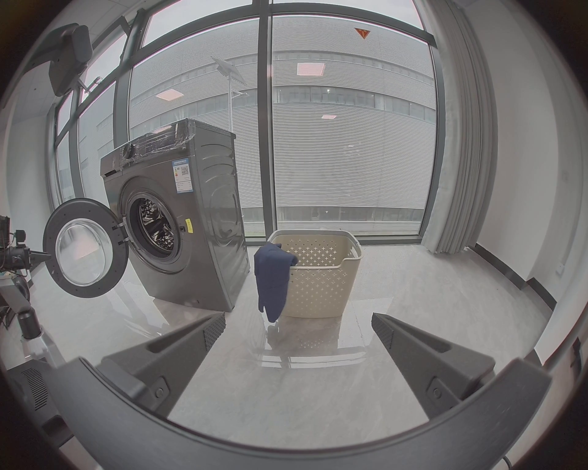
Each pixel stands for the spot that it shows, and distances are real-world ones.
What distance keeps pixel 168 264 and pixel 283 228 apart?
91.8 cm

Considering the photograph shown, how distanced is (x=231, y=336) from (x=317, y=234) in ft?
2.04

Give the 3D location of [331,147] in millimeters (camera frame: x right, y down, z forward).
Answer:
(276, -650, 1075)

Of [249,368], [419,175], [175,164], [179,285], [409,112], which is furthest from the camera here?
[419,175]

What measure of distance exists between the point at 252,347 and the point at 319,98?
153.3cm

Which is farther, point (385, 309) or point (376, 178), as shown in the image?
point (376, 178)

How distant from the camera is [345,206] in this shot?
4.164ft

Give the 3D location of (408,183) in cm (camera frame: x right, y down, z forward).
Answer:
(98.7, -44.6, 116.4)

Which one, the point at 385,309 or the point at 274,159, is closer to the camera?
the point at 385,309

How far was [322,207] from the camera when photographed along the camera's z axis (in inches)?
50.31

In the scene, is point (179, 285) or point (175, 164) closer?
point (175, 164)

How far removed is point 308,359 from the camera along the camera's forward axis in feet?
1.70

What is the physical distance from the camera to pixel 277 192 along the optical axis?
122.8 cm

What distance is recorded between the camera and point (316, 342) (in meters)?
0.58

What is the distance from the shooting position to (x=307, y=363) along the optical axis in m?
0.50

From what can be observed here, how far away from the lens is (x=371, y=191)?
47.63 inches

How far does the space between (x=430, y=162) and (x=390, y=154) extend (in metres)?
0.44

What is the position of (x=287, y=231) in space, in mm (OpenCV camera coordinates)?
(-36, -14, 770)

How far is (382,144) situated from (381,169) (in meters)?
0.20

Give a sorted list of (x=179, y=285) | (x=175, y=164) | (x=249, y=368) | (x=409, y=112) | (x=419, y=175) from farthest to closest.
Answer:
(x=419, y=175), (x=409, y=112), (x=179, y=285), (x=249, y=368), (x=175, y=164)

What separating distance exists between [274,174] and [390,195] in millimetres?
984

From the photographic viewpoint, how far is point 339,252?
0.78m

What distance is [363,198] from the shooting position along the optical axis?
1239 mm
